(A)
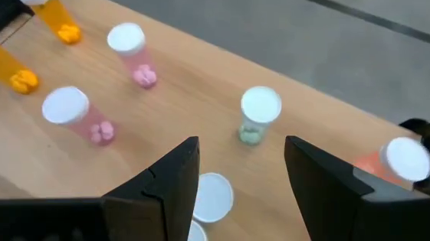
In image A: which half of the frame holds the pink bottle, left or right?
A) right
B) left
B) left
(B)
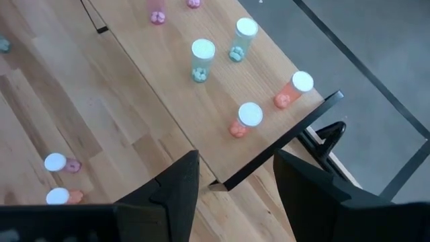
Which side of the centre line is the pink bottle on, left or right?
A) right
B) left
A) right
